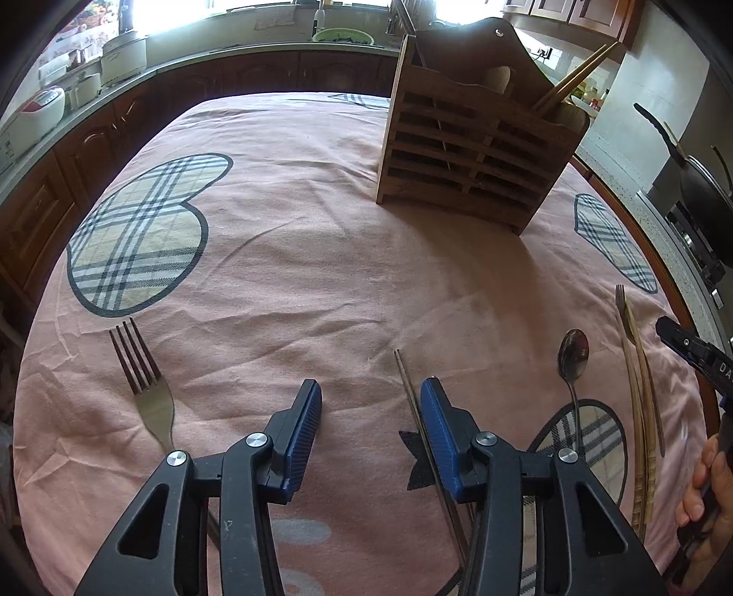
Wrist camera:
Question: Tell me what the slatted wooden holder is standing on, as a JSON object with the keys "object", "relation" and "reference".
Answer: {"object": "slatted wooden holder", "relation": "on", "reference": "table covered with a pink cloth"}

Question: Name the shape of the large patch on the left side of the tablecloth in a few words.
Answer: Heart shape

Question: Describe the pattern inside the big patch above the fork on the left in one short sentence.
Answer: It has a plaid pattern of crossing dark and light stripes.

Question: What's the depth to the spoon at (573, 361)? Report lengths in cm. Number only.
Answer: 15.3

